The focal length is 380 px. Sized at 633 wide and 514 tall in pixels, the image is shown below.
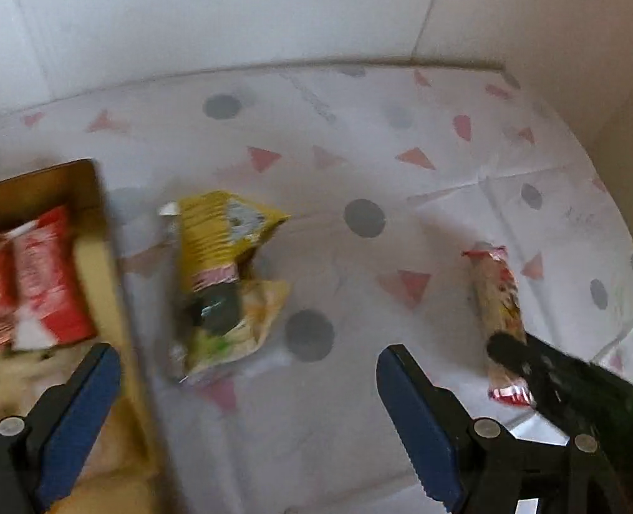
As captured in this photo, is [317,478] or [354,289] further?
[354,289]

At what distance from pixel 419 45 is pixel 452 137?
0.130 metres

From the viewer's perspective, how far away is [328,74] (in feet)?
1.084

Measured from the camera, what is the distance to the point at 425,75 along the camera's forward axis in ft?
1.193

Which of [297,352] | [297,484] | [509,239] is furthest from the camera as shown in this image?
[509,239]

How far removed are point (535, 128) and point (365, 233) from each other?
280 mm

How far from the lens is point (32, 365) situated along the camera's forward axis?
0.577 feet

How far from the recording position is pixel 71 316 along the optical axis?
0.588 ft

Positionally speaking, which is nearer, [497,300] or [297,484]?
[297,484]

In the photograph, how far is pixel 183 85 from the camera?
0.291m

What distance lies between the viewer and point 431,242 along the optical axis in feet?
0.894

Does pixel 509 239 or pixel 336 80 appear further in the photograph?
pixel 336 80

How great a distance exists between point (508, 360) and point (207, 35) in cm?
33.2

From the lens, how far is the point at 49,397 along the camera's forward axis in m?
0.069

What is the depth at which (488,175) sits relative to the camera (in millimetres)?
317

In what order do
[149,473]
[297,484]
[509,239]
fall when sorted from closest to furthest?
[149,473]
[297,484]
[509,239]

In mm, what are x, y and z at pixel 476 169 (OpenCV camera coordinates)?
(146, -75, 317)

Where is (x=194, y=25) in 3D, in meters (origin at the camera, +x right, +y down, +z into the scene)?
(-0.094, -0.192, 0.263)

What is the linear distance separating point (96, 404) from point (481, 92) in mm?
443

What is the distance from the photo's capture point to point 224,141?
272 mm

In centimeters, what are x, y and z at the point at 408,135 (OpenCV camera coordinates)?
(8.2, -10.3, 31.5)

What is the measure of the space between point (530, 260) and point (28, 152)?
0.423 m

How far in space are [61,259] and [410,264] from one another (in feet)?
0.741
